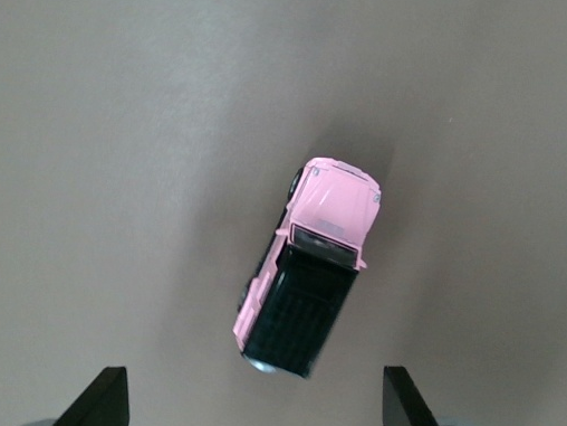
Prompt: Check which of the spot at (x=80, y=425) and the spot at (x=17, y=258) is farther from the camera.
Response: The spot at (x=17, y=258), I'd say.

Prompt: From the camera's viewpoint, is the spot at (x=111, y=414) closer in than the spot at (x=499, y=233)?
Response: yes

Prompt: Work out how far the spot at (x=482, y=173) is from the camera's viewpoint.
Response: About 10.7 inches from the camera.

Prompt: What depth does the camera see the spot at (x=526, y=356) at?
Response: It's about 11.7 inches away.

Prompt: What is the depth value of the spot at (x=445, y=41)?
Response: Somewhere near 10.1 inches.

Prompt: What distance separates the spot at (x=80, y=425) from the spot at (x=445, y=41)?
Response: I'd say 10.3 inches.

